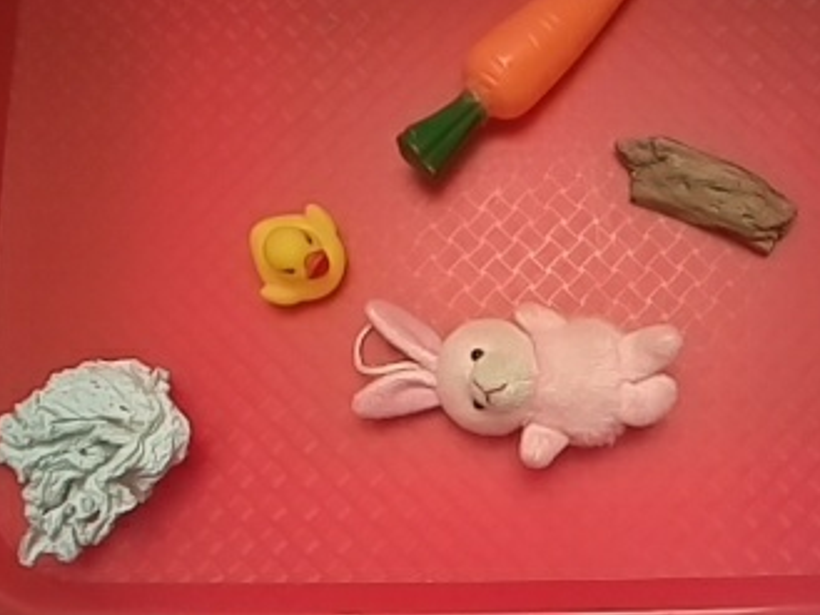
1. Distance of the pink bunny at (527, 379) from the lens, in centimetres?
25.9
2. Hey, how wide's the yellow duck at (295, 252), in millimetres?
30
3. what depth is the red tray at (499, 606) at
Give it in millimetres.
277
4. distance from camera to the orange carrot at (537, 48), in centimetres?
28.2
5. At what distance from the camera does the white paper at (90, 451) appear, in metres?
0.277
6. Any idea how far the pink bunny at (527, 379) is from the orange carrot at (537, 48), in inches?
4.6
